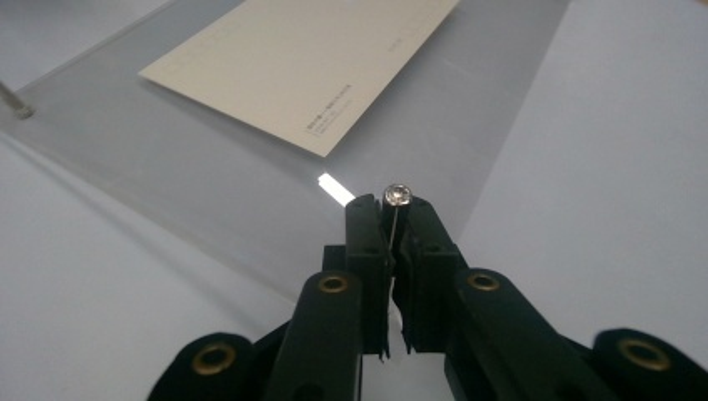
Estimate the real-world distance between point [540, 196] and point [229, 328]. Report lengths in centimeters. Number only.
16.1
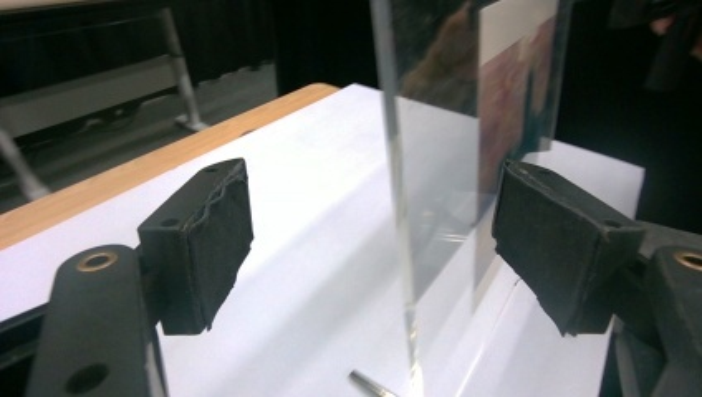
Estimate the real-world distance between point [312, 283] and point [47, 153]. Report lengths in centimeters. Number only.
197.5
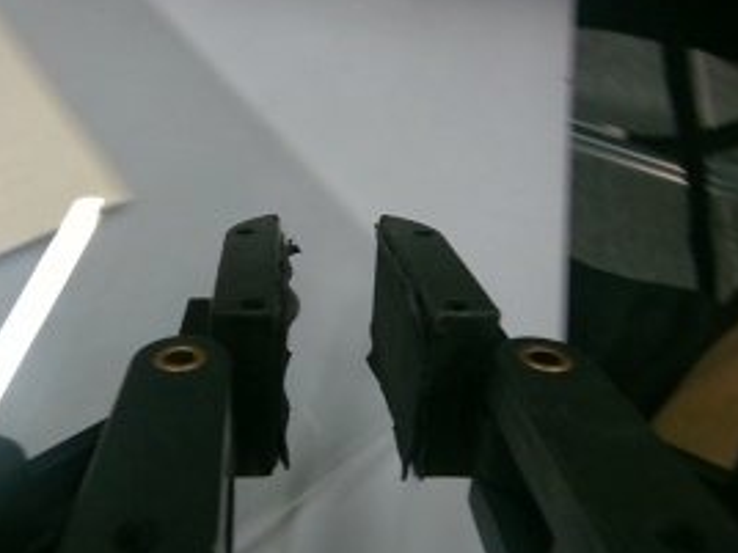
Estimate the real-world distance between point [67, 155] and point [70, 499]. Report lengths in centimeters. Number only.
12.3
